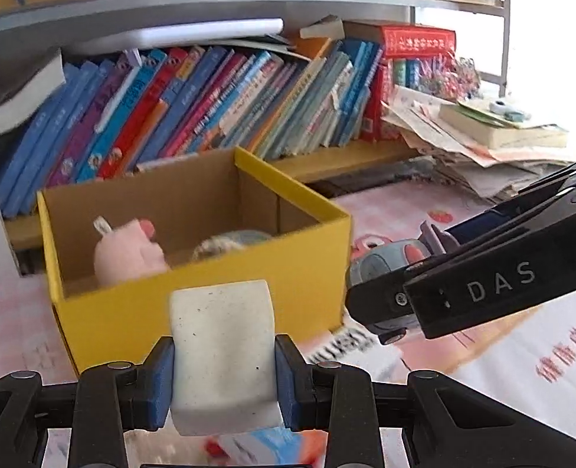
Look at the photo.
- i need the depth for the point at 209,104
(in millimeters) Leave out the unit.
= 599
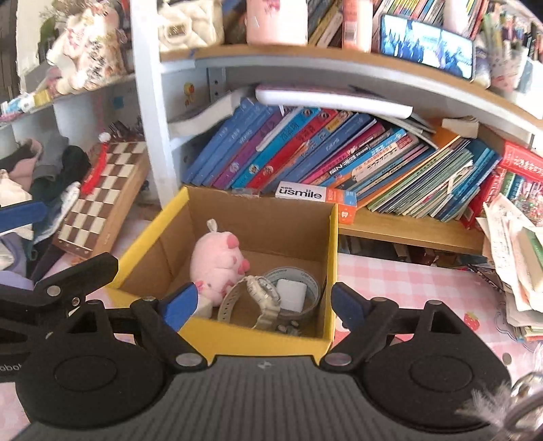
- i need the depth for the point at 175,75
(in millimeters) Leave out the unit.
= 422
